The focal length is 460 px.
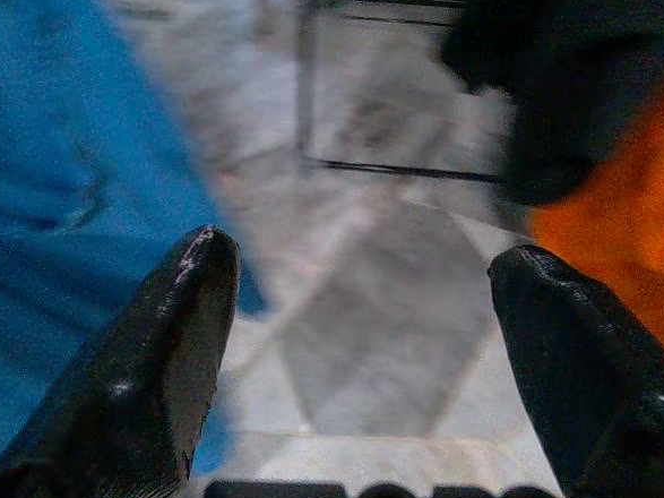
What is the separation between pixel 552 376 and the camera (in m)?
0.076

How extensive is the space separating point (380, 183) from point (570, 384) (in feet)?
2.853

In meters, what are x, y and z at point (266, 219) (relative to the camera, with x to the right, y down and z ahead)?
(-0.126, -0.057, 0.879)

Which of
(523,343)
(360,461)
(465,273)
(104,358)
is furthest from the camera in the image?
(465,273)

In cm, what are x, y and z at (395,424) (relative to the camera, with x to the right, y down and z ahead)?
(9.8, 27.1, 70.2)

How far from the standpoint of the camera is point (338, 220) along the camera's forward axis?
2.890 ft

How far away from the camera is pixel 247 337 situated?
2.531 feet

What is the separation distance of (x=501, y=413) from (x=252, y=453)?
0.390 metres

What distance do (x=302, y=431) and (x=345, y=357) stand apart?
0.439 feet

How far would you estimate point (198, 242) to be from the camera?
8.5 centimetres

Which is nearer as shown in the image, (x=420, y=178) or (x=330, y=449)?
(x=330, y=449)

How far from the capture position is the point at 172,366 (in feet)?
0.205

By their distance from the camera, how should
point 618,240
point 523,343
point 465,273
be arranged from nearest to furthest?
point 523,343 < point 618,240 < point 465,273

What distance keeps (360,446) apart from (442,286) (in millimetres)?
308

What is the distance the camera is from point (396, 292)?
0.814 metres

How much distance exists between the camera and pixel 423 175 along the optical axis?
93.6 centimetres

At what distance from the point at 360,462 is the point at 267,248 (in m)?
0.396

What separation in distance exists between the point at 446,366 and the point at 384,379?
0.107 metres

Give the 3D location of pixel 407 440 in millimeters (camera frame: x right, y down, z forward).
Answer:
(115, 291, 693)

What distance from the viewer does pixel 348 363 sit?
75.0 cm

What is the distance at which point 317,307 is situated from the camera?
799 mm

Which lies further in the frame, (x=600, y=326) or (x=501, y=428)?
(x=501, y=428)

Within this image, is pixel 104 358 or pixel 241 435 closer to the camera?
pixel 104 358
